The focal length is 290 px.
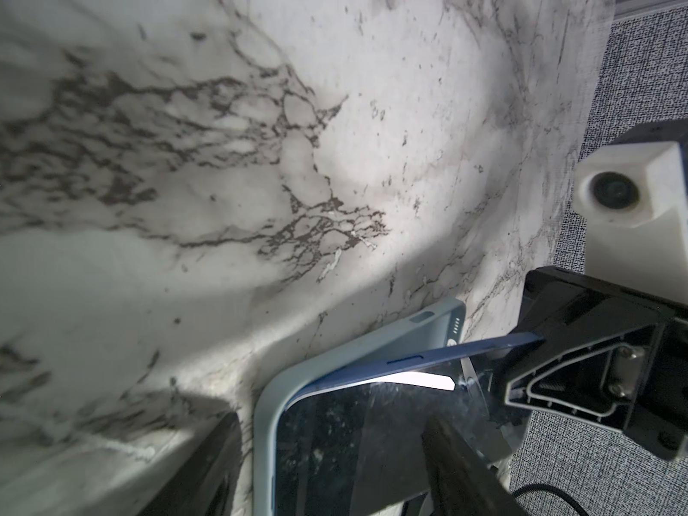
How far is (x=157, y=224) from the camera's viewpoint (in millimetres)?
67

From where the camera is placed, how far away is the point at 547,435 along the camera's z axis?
642 mm

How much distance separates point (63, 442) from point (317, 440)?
7.4 cm

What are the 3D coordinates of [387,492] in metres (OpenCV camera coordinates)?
(0.019, 0.100, 0.130)

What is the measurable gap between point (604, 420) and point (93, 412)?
222mm

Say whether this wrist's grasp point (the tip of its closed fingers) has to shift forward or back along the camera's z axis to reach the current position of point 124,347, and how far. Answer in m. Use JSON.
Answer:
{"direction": "back", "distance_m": 0.026}

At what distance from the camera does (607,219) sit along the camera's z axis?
0.509 ft

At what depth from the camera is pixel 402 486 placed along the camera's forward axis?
5.25 inches

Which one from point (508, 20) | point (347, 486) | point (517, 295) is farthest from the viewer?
point (517, 295)

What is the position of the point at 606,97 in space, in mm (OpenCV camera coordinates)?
(469, -268, 547)

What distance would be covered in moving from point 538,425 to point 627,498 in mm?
162

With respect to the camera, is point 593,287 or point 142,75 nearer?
point 142,75

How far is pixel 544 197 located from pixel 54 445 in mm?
462

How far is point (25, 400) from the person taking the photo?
0.055 m

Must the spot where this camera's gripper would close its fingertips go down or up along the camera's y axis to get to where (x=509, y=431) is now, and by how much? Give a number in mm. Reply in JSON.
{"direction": "down", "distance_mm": 37}

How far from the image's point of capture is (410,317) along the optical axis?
0.163 meters

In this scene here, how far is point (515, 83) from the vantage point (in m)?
0.225

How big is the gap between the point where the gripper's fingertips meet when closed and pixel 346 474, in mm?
39

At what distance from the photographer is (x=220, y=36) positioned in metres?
0.070

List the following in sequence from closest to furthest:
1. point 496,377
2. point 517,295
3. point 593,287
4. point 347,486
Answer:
point 347,486
point 496,377
point 593,287
point 517,295

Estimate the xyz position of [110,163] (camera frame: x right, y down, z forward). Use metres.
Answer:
(-0.049, -0.019, 0.059)

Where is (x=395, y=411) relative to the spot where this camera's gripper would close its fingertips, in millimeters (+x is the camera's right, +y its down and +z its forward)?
(27, 8, 29)

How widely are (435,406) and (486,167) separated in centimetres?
16.1

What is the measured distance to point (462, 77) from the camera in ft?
0.535

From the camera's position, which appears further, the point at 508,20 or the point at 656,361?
the point at 508,20

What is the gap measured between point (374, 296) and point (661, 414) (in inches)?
6.11
